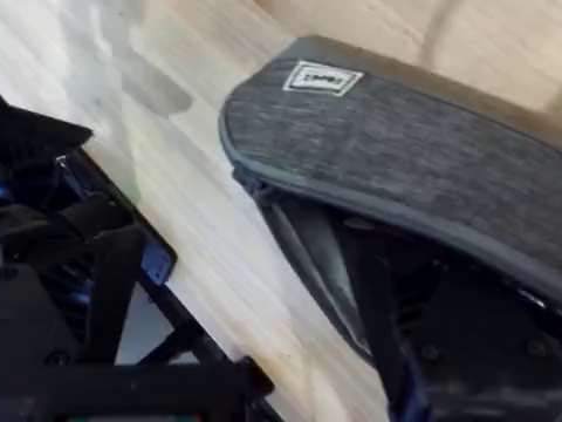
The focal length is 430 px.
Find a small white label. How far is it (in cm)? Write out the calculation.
Location: (316, 77)
Edge pixels: (289, 75), (356, 81)
Size in the image = √((356 − 289)² + (81 − 75)²) = 67 px
Actual size ≈ 3.7 cm
Distance = focal length × actual size ÷ size in the image = 430 × 3.7 ÷ 67 = 23.7 cm
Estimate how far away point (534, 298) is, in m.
0.174
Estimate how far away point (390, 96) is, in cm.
20.2
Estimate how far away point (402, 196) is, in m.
0.162
